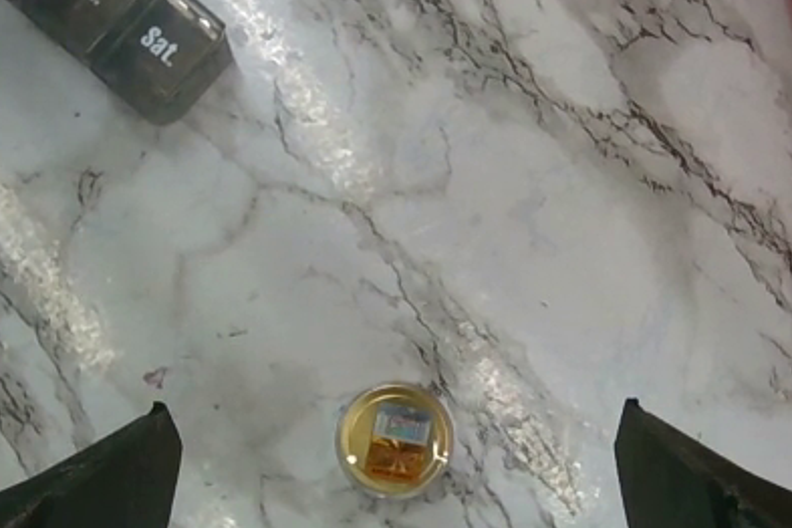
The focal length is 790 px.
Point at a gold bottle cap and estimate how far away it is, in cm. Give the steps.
Pixel: (396, 428)
Opposite edges: (337, 440), (452, 440)
Span in pixels = 452 - 337 = 115 px
Real span ≈ 3.8 cm
Distance = focal length * real span / span in pixels = 790 * 3.8 / 115 = 26.1 cm
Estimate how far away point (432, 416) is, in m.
0.265
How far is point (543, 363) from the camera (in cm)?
28.2
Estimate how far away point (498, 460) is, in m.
0.280
